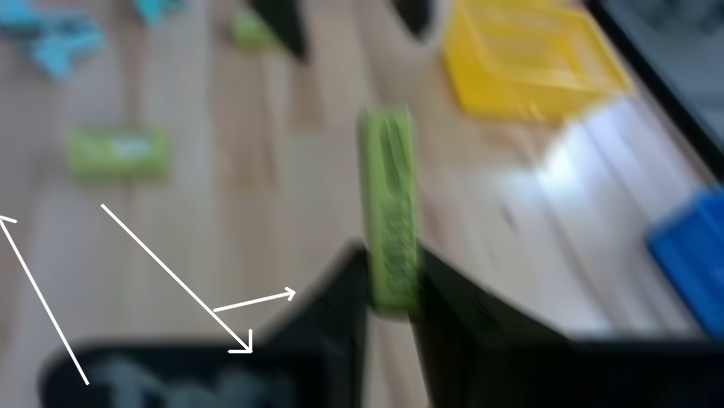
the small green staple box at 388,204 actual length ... 51 mm
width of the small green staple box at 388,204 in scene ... 12 mm
